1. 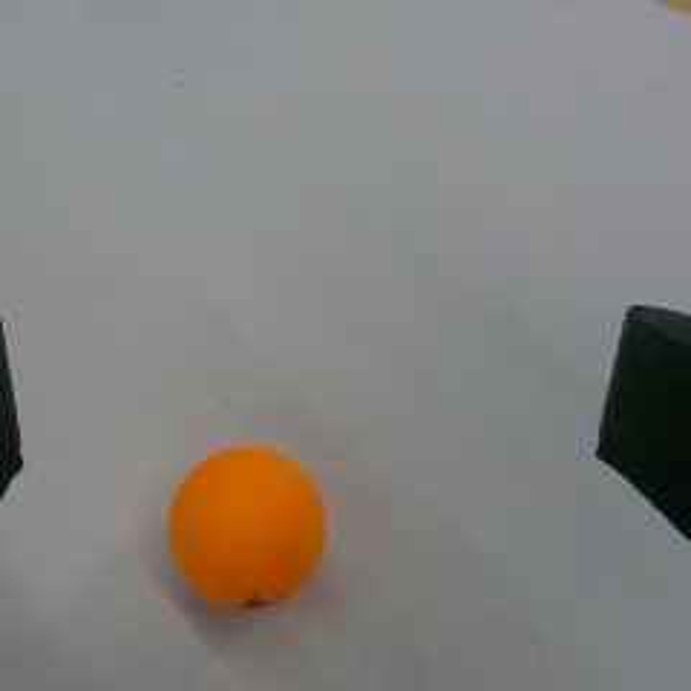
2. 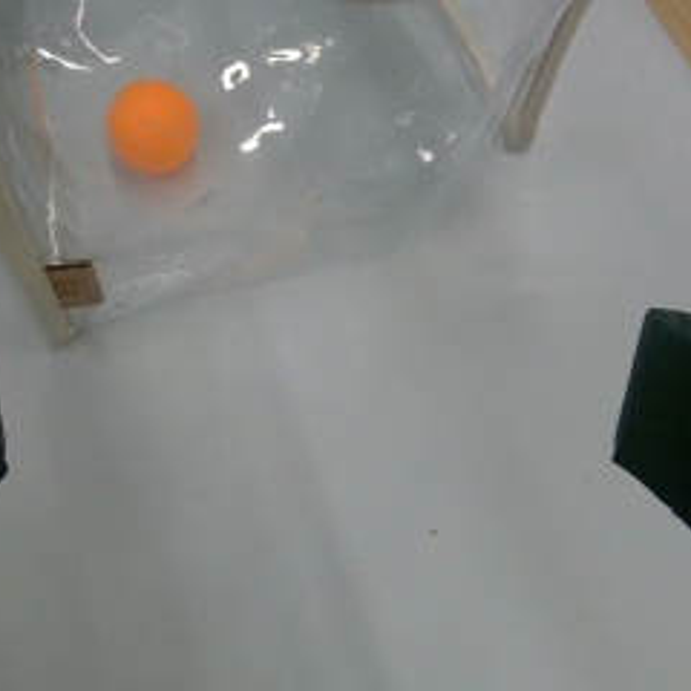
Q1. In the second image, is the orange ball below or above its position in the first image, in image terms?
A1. Above.

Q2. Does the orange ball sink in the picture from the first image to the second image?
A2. No.

